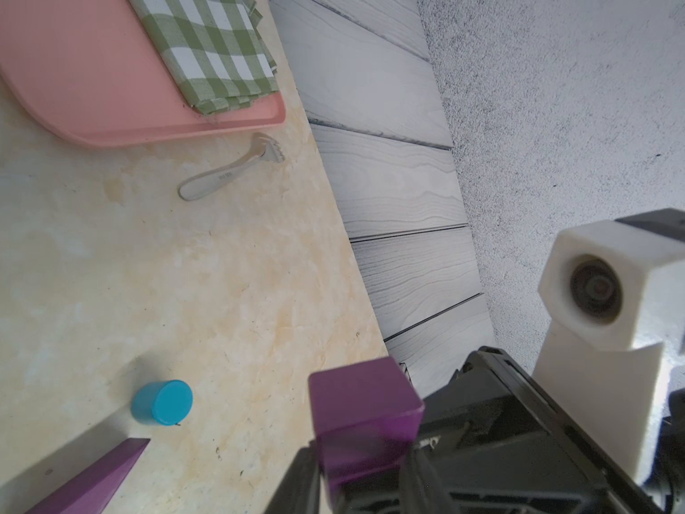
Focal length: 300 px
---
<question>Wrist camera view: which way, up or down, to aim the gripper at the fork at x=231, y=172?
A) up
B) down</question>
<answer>A</answer>
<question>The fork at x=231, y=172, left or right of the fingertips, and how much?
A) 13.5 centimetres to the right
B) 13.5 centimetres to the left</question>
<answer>B</answer>
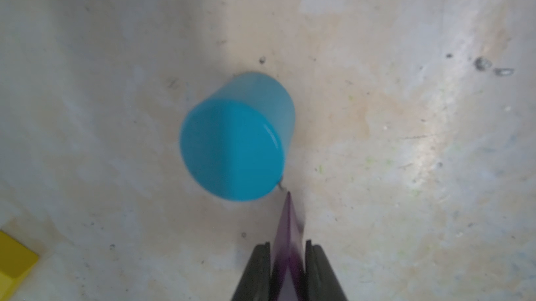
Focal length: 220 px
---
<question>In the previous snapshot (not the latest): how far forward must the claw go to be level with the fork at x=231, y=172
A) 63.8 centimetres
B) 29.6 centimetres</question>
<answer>B</answer>
